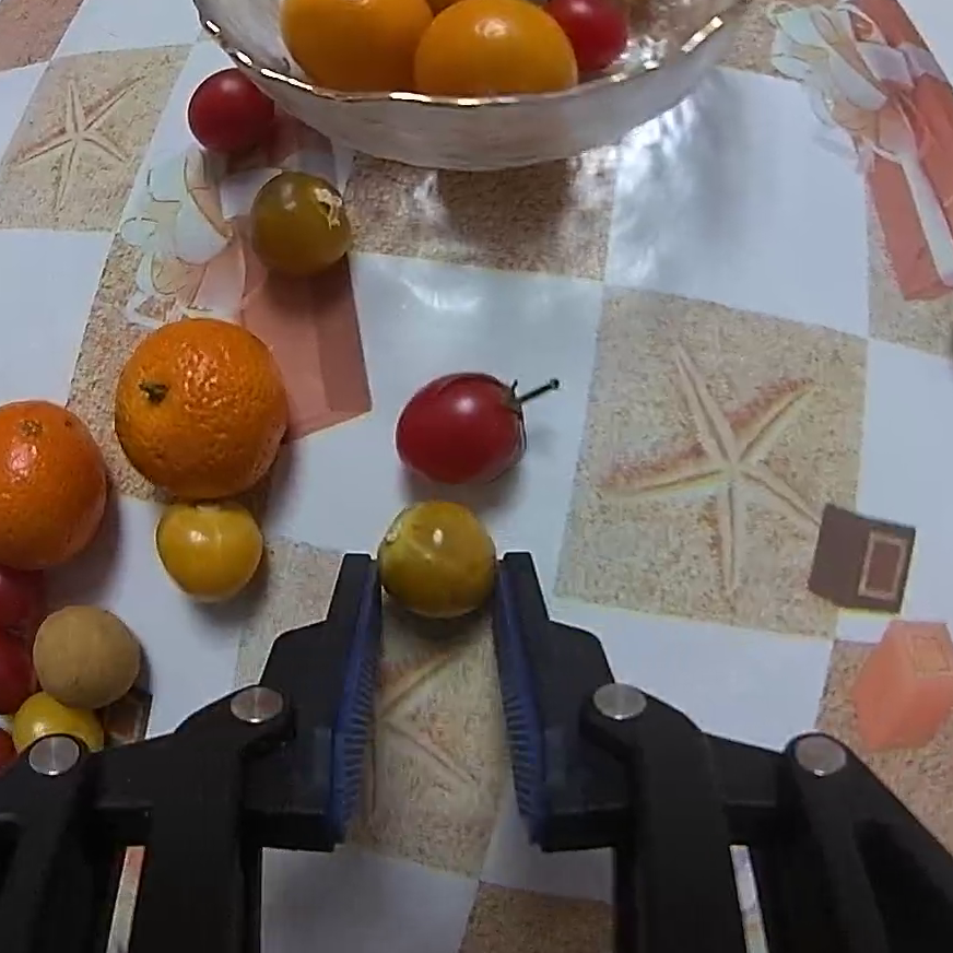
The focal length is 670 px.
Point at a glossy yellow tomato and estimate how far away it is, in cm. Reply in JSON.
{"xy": [434, 557], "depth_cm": 11.5}
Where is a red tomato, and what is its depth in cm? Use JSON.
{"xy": [227, 108], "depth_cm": 14.5}
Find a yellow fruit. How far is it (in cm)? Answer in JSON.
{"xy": [209, 548], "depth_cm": 12.3}
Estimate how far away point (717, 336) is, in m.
0.132
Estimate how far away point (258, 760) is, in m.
0.069
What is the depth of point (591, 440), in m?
0.133
